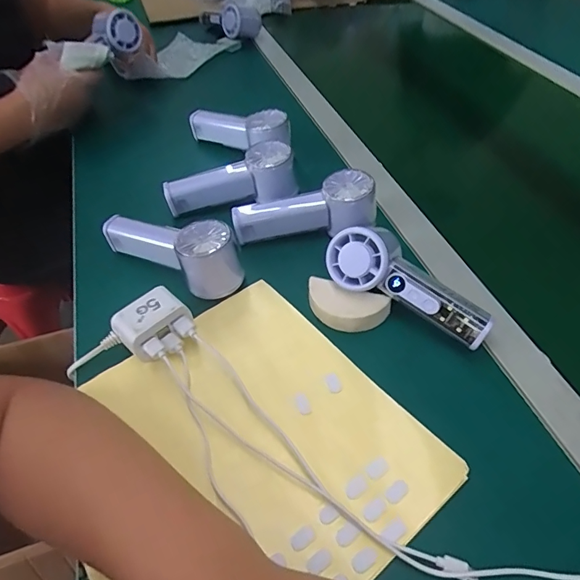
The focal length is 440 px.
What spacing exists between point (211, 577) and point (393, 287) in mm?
261

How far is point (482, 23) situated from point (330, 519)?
4.247 ft

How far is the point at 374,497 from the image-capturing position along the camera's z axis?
1.021 ft

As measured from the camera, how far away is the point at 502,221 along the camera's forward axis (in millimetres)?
942

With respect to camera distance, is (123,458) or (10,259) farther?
(10,259)

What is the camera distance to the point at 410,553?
0.938 ft

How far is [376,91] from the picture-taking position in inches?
59.80

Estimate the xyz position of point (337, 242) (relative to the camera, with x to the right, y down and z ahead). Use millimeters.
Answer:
(43, -43, 398)

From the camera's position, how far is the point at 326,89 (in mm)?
1381

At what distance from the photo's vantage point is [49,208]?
0.757 m

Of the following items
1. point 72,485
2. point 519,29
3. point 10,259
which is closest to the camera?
point 72,485

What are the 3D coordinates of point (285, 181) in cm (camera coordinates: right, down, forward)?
(-0.5, -12.9, 52.3)

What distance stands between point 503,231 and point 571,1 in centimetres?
67.0

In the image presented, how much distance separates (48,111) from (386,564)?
2.125ft

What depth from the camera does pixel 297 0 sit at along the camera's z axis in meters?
0.973

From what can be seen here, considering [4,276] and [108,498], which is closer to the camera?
[108,498]

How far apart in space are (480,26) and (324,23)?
0.424 metres

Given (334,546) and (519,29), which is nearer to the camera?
(334,546)

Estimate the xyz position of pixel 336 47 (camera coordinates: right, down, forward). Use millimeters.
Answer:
(129, -670, 1219)

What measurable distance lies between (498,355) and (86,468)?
0.333 m

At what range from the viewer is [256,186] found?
1.689ft

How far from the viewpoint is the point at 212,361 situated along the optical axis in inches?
15.31

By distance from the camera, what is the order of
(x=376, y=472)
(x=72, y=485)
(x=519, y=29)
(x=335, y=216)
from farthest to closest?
(x=519, y=29), (x=335, y=216), (x=376, y=472), (x=72, y=485)
